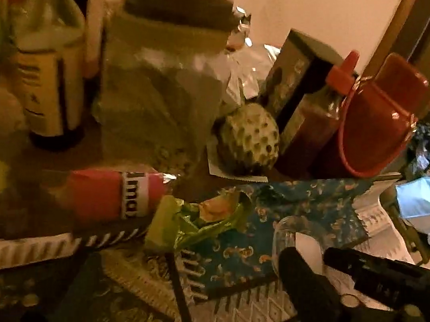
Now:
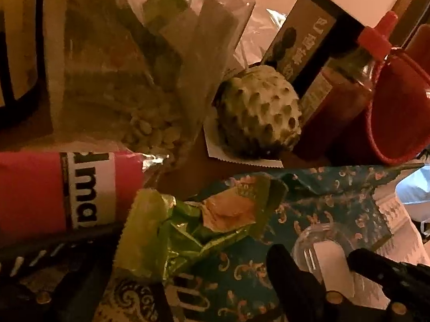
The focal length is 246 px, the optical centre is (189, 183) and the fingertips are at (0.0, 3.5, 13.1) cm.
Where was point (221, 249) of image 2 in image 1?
[215, 236]
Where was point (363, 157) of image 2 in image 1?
[337, 172]
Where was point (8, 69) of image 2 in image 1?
[66, 109]
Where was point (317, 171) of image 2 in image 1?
[292, 184]
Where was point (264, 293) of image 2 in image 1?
[244, 269]
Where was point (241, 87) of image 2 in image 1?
[232, 123]
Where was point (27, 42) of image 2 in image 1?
[79, 90]
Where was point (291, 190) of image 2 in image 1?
[269, 198]
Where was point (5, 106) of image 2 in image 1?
[63, 134]
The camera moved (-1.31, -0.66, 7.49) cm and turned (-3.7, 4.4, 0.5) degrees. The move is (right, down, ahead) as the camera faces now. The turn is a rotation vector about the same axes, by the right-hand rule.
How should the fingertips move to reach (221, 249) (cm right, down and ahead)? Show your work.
Same point in image 1: (215, 236)
Lens distortion: small
With the camera's turn undone = (215, 236) rotated by (3.7, -4.4, -0.5) degrees = (196, 219)
Disparity in y = 219 − 249 = -30 px
Pixels from centre = 219 − 183 = 36 px
Depth = (focal length × move down − pixels from centre × move ahead) ÷ disparity = (246 × (-0.66) − 36 × 7.49) ÷ (-30) = (-162.36 − 269.64) ÷ (-30) = -432 ÷ (-30) = 14.4 cm
Right of the camera = (x − centre x) × depth ÷ focal length = (221 − 189) × 14.4 ÷ 246 = 1.9 cm
Down from the camera = (y − centre y) × depth ÷ focal length = (249 − 183) × 14.4 ÷ 246 = 3.9 cm
From the fingertips = (right, down, depth) − fingertips = (1.9, 3.9, 14.4) − (0.0, 3.5, 13.1) = (1.9, 0.4, 1.3) cm
Between the fingers? maybe
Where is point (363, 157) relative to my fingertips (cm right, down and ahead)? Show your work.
Same point in image 1: (337, 172)
Lens distortion: too large to triangulate
Depth ≈ 20.0 cm
Right of the camera ≈ 17.5 cm
Down from the camera ≈ -2.6 cm
From the fingertips = (right, down, depth) − fingertips = (17.5, -2.6, 20.0) − (0.0, 3.5, 13.1) = (17.5, -6.1, 6.9) cm
Between the fingers? no
